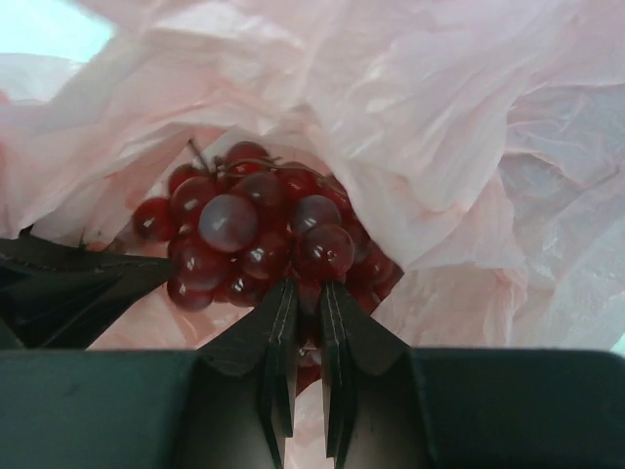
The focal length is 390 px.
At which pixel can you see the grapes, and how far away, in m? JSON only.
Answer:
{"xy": [244, 230], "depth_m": 0.145}

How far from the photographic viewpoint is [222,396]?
37 millimetres

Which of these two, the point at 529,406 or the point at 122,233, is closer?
the point at 529,406

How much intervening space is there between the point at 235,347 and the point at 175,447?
0.172 ft

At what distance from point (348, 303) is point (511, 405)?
3.21 inches

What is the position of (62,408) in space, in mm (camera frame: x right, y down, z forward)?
(-19, 14, 29)

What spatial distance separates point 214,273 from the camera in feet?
0.511

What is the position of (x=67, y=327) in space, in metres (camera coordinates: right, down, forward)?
(-0.100, 0.039, 0.157)

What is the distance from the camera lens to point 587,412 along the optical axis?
30 millimetres

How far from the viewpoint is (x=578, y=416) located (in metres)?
0.029

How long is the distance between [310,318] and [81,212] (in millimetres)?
144

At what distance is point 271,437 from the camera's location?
5.9cm

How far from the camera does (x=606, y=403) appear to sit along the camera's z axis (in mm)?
30

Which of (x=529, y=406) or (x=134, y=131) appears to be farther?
(x=134, y=131)

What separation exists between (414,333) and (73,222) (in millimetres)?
178

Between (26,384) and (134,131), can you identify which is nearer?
(26,384)

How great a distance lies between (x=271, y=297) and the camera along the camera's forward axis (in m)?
0.116

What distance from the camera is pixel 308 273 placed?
0.132 metres
